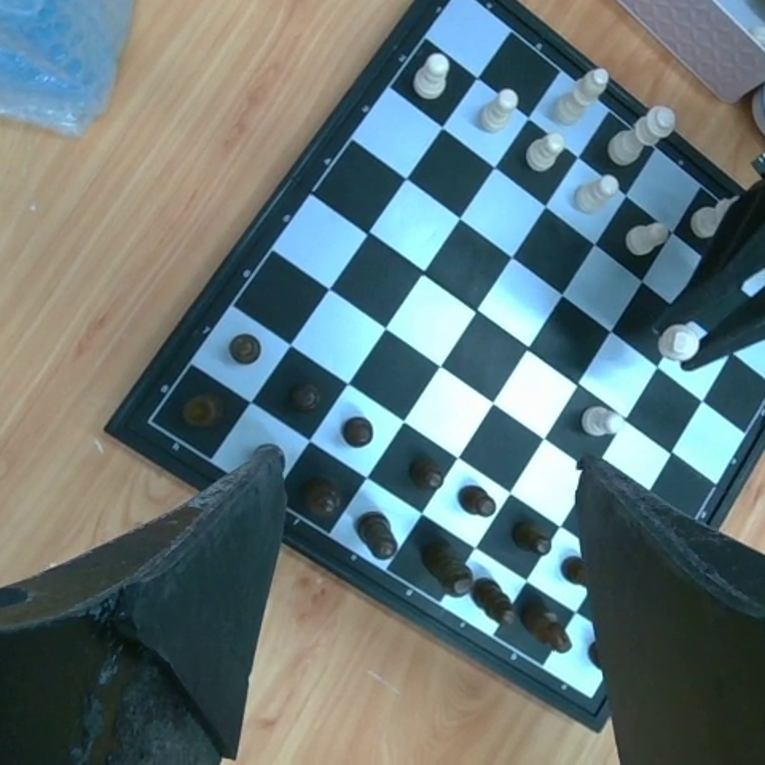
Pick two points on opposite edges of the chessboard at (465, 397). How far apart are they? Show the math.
Real size: about 31.4 cm
Edges: (351, 582), (645, 108)
Size in the image = sqrt((645 - 351)^2 + (582 - 108)^2) = 558 px
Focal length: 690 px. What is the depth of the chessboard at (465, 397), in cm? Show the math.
Distance = focal length * real size / size in the image = 690 * 31.4 / 558 = 38.8 cm
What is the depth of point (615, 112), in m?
0.395
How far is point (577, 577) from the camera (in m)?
0.379
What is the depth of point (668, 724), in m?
0.091
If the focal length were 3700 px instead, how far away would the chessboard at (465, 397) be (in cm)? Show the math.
Distance = focal length * real size / size in the image = 3700 * 31.4 / 558 = 208.2 cm
